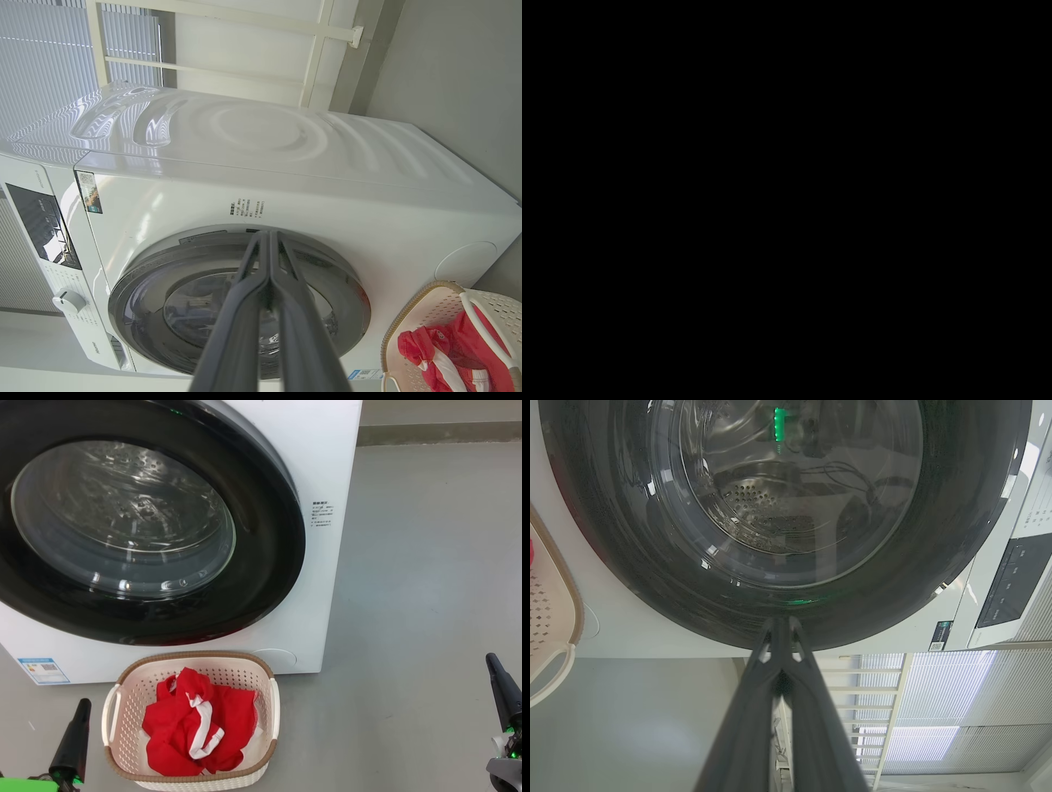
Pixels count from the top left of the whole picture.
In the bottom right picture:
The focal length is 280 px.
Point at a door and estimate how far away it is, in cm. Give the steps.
Location: (585, 522)
Opposite edges: (570, 514), (998, 514)
Apparent size = 998 - 570 = 428 px
Real size: about 50.7 cm
Depth = focal length * real size / apparent size = 280 * 50.7 / 428 = 33.2 cm
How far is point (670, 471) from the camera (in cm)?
36.2
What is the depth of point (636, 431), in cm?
30.4
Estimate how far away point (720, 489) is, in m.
0.39
